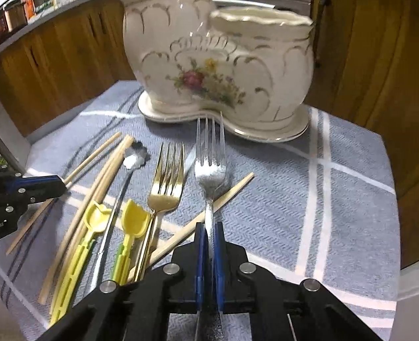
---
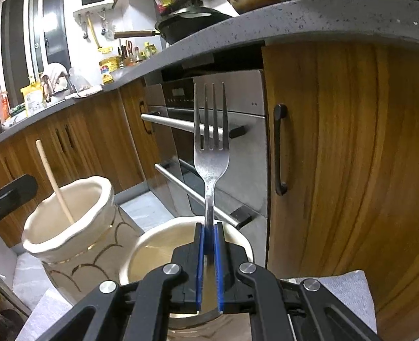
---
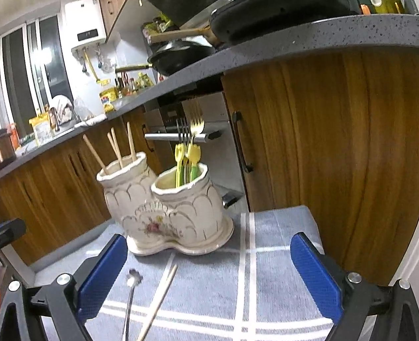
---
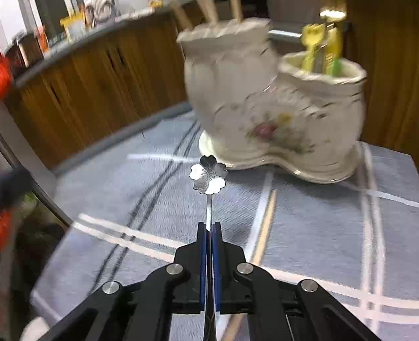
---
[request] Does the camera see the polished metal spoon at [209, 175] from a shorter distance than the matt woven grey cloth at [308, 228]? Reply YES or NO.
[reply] YES
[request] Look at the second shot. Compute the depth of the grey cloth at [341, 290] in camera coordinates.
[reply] Its depth is about 0.158m.
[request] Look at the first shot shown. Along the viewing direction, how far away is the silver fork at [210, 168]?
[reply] That's 0.156m.
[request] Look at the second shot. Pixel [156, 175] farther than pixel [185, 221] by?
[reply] About 0.905m.
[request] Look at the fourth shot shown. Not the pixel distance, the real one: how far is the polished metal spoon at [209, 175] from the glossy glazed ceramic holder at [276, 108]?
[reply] Best guess: 0.078m.
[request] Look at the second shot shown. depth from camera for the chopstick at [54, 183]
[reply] I'd say 0.135m.
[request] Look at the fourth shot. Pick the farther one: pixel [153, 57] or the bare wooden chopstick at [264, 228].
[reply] Looks like pixel [153, 57].
